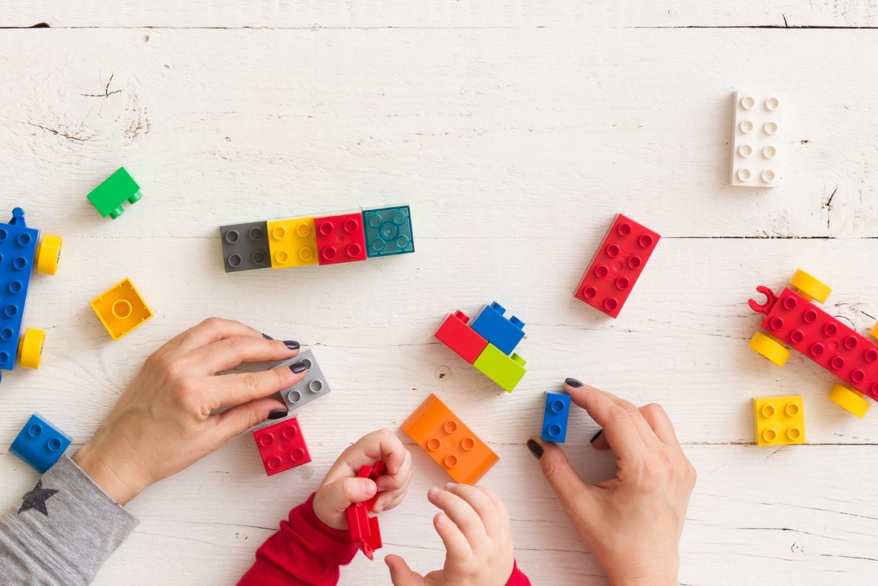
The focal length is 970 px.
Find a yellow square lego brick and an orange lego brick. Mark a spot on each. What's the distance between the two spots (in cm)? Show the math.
Yellow square lego brick: at (121, 308), depth ≈ 65.4 cm
Orange lego brick: at (449, 441), depth ≈ 65.9 cm
Difference across the image ≈ 23.9 cm
Depth difference = 65.9 − 65.4 = 0.5 cm
Total distance = √(difference across the image² + depth difference²) = √(23.9² + 0.5²) = 23.9 cm
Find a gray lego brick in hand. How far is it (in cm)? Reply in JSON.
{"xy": [307, 383], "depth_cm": 65.4}
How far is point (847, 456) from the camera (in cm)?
67.3
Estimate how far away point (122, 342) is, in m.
0.66
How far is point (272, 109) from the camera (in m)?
0.65
